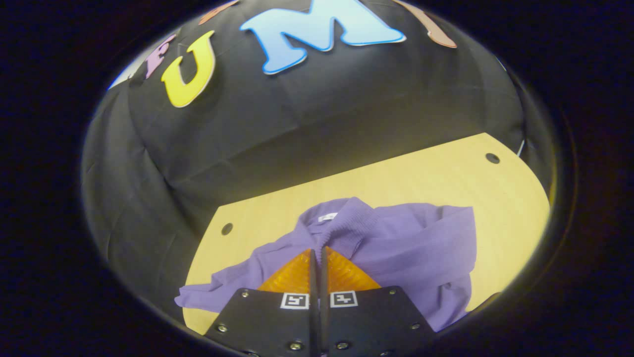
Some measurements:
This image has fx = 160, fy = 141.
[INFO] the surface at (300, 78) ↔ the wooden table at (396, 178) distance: 376 millimeters.
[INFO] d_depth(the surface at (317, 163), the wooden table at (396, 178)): 104 millimeters.
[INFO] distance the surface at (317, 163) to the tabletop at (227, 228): 400 millimeters.
